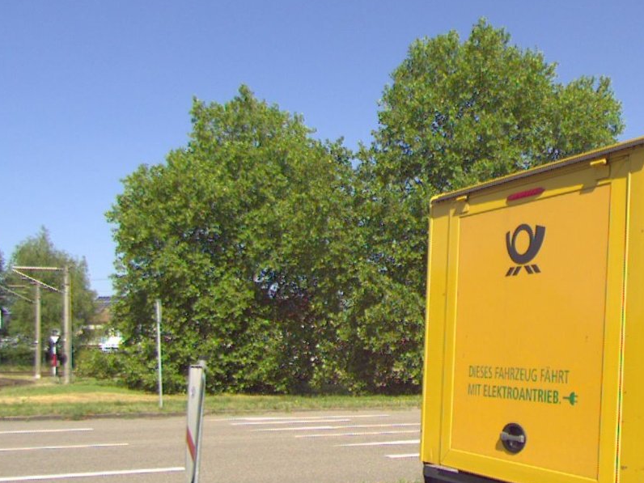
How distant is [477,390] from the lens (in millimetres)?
2572

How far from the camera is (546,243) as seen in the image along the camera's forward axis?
8.98 ft

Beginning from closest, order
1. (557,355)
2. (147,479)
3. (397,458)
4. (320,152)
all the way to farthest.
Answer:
(397,458), (557,355), (320,152), (147,479)

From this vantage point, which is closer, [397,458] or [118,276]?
[397,458]

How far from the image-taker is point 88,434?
14.7m

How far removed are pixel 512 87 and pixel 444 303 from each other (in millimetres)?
728

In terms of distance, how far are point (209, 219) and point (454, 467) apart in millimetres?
41527

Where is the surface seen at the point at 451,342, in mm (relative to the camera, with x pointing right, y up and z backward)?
(424, -314, -2556)

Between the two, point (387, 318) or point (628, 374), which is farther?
point (628, 374)

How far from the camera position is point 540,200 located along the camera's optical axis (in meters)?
2.75

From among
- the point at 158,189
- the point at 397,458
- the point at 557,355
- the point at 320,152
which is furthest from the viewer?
the point at 158,189

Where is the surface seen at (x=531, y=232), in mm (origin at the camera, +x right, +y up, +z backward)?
(725, 31, -2718)

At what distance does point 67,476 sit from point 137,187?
1505 inches

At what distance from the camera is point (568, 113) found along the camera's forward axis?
9.02ft

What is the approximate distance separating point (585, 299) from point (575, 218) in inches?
11.2

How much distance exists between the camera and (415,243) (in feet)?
8.45

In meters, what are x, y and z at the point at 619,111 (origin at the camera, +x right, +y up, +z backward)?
(1.07, 0.45, -2.84)

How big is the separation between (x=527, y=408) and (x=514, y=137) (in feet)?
2.95

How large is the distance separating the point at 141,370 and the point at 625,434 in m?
42.1

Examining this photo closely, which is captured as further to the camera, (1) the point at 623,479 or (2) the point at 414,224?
(1) the point at 623,479

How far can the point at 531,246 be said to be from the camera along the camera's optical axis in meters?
2.74

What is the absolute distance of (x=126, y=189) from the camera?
4778 centimetres

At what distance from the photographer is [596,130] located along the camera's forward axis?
279 centimetres
